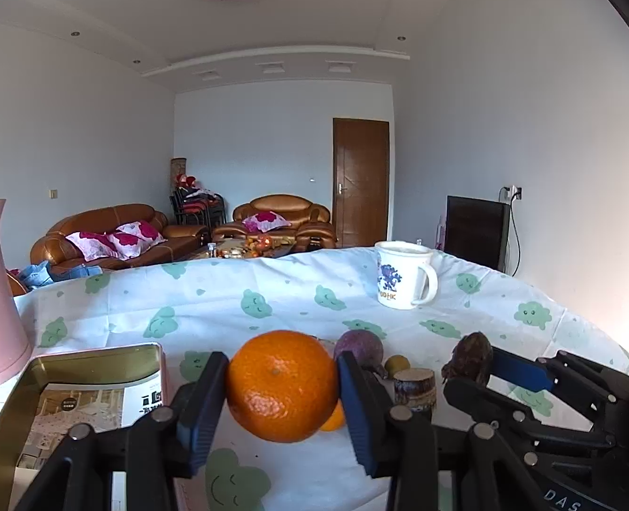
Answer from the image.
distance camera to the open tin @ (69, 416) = 15.6 centimetres
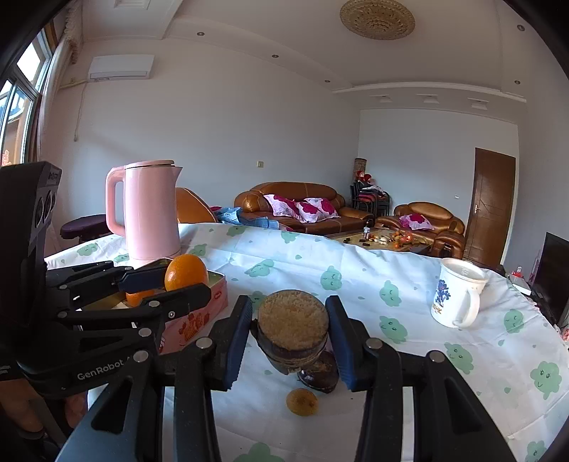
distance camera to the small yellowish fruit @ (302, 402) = 15.2 centimetres
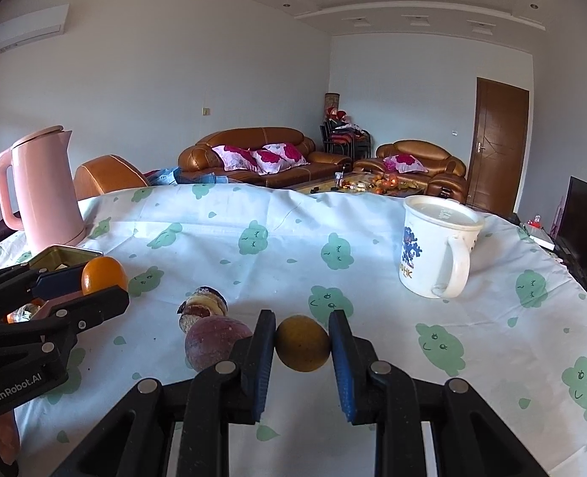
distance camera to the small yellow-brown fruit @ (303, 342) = 10.4 centimetres
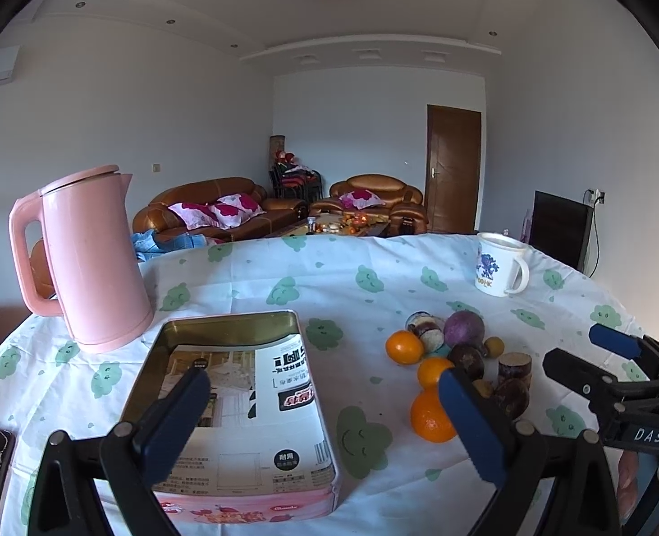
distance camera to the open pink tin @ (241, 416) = 20.2 centimetres
